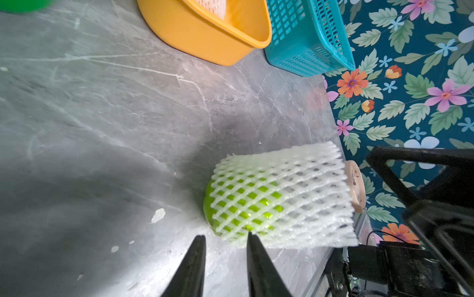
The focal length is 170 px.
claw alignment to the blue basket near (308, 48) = Right: 135 millimeters; up: 104 millimeters.
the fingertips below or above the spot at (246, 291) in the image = Above.
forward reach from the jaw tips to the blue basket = 259 millimeters.
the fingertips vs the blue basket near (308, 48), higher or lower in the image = Lower.
